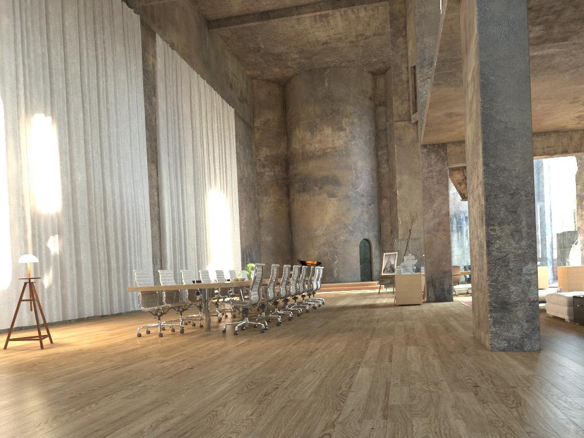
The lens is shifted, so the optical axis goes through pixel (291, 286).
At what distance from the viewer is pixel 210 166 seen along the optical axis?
19884 millimetres

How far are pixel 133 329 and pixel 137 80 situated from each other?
9.00m

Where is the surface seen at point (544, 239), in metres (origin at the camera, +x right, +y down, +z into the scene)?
(13.73, -2.55, 27.20)

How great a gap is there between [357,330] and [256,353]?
2121 millimetres

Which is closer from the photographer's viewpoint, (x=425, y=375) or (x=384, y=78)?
(x=425, y=375)

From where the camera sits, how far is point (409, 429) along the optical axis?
2.54 m

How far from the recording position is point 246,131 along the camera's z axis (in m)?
25.7

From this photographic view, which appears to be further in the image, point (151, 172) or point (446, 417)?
point (151, 172)

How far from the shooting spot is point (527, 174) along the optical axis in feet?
15.3

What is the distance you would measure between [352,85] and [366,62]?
1302 mm

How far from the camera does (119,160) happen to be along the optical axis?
1333 centimetres

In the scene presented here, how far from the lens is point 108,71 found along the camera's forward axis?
42.7 feet

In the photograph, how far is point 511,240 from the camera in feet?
15.4

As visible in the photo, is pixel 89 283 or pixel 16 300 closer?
pixel 16 300

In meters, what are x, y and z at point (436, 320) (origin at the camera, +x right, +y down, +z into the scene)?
(2.28, 0.53, 7.94)

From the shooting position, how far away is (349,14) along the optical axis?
20.8 m

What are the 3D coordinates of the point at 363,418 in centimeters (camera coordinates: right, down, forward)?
(39, 73, 277)

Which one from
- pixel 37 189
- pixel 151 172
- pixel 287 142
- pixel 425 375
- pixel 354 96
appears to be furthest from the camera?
pixel 287 142

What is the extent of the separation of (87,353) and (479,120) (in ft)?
16.4

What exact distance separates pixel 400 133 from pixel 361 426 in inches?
713

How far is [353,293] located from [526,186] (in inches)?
610

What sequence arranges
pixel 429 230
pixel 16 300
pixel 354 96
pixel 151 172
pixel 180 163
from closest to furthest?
pixel 16 300, pixel 429 230, pixel 151 172, pixel 180 163, pixel 354 96

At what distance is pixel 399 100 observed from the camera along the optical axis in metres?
19.1
